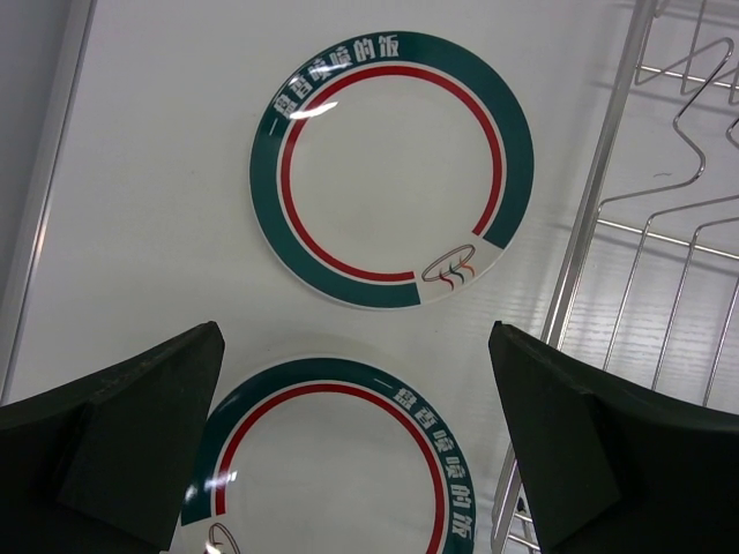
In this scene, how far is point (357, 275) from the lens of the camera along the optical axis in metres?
0.324

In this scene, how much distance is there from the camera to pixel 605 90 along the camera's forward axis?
1.051 ft

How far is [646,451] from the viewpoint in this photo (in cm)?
6.4

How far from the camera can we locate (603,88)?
1.052 feet

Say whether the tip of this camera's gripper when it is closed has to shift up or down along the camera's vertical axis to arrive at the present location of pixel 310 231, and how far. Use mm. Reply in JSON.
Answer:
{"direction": "up", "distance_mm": 52}

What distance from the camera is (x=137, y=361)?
0.351 ft

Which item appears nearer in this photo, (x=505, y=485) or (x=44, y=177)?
(x=505, y=485)

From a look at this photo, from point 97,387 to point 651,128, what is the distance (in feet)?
1.176

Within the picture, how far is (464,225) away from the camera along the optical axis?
12.60 inches

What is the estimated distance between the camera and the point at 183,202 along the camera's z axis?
350 mm

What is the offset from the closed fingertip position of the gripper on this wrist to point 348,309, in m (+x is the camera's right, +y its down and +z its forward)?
(-0.012, 0.005, 0.176)

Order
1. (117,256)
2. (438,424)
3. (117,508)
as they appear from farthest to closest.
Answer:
(117,256), (438,424), (117,508)

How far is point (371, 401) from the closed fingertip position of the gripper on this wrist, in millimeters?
172

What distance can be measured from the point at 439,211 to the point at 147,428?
257 millimetres

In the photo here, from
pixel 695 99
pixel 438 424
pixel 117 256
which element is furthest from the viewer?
pixel 117 256

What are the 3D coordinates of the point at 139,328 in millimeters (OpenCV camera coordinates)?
(-179, 39, 343)

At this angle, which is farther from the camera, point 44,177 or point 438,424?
point 44,177

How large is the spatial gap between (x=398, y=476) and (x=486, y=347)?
105 mm

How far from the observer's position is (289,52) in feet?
1.158

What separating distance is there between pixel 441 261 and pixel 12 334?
0.341 metres

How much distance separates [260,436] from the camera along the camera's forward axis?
318 mm

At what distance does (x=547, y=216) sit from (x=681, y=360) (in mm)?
128

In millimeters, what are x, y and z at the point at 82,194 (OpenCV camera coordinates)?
(-235, -67, 362)

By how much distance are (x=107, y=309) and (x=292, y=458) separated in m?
0.183

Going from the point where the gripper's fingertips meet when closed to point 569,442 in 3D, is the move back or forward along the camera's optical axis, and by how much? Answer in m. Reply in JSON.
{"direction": "back", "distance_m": 0.060}

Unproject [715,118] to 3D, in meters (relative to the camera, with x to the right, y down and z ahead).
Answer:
(0.236, -0.110, 0.309)

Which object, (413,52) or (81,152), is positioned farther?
(81,152)
